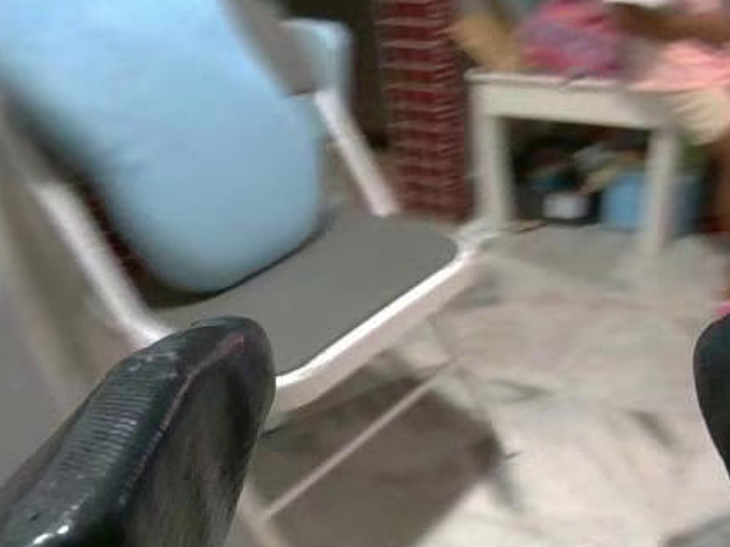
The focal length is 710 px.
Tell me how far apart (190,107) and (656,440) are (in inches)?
34.20

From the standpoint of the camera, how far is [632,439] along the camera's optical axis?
3.669 feet

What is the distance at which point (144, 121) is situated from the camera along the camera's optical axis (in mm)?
867

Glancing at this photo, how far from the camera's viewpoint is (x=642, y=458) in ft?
3.54

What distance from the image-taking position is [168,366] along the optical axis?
78 mm

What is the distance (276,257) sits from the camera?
959 mm

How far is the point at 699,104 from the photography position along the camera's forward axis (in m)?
1.28

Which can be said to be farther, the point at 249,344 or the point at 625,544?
the point at 625,544

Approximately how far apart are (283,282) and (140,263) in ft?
0.60

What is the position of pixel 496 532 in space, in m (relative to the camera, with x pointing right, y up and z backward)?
(0.195, -0.387, -1.011)

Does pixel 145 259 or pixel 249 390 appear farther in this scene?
pixel 145 259

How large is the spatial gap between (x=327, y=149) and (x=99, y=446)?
42.76 inches

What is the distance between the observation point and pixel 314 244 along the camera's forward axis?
3.298ft

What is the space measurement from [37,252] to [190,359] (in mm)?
985

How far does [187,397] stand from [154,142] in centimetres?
84.5

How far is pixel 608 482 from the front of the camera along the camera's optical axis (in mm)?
1052

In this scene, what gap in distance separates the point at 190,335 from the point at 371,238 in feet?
2.95

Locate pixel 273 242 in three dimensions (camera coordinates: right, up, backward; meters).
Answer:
(-0.119, 0.039, -0.947)

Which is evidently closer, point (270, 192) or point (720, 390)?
point (720, 390)

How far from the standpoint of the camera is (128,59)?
869 millimetres

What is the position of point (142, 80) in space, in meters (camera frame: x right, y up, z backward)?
(-0.260, 0.227, -0.873)
